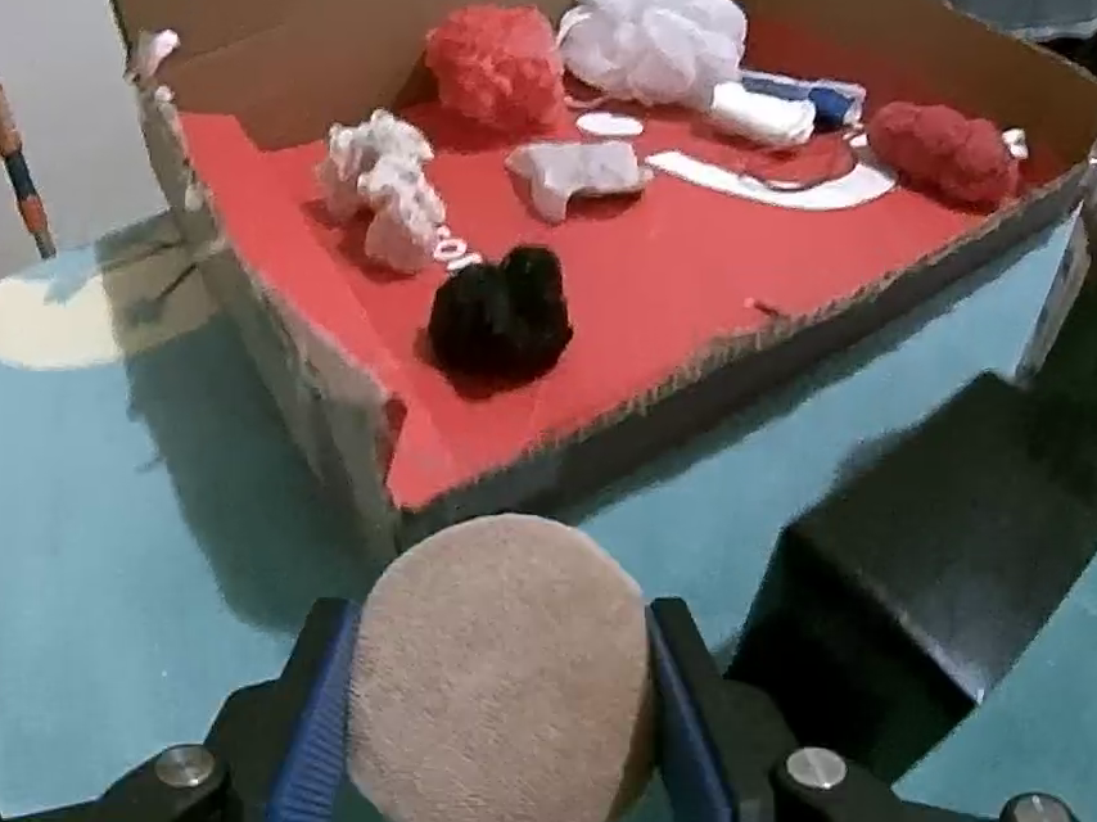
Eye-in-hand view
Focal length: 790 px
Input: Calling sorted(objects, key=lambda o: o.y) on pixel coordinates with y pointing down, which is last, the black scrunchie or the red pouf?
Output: The black scrunchie
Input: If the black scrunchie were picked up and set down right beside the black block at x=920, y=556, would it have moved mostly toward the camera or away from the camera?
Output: Toward the camera
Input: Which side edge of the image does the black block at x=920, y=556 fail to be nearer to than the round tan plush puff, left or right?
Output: Left
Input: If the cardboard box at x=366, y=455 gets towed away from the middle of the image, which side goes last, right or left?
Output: Right
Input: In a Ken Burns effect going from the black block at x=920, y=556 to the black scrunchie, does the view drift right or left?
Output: Left
